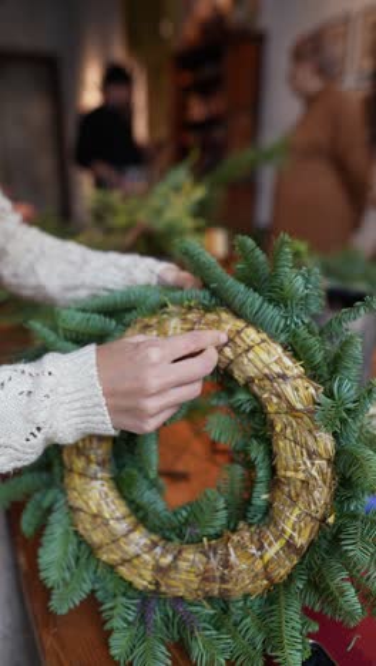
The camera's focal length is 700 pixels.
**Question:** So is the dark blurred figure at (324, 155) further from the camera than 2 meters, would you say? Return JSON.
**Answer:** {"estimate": true}

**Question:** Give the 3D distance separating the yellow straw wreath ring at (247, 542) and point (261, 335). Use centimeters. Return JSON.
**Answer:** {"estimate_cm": 21.5}

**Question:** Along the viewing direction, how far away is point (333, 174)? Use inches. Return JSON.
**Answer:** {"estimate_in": 105.9}

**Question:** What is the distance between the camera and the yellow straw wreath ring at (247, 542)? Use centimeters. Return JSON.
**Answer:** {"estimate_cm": 72.2}

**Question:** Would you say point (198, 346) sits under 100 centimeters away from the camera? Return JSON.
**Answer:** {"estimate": true}

